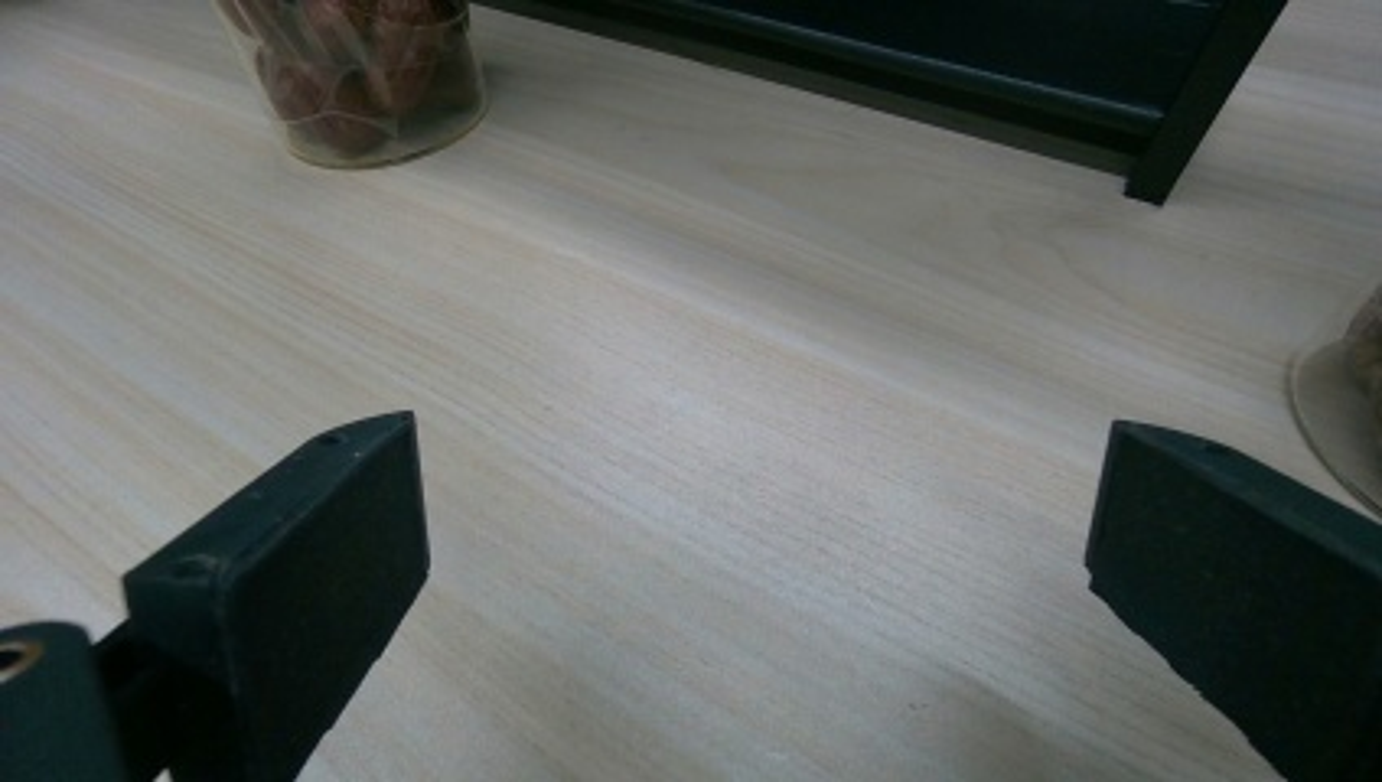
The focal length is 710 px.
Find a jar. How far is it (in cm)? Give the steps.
Pixel: (363, 66)
Edges: (259, 83), (480, 83)
Size in pixels = 480 - 259 = 221 px
True size ~ 5.9 cm
Distance from the camera = focal length * true size / size in pixels = 710 * 5.9 / 221 = 19.0 cm
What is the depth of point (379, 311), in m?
0.17
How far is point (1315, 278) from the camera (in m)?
0.17
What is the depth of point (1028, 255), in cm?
17.3
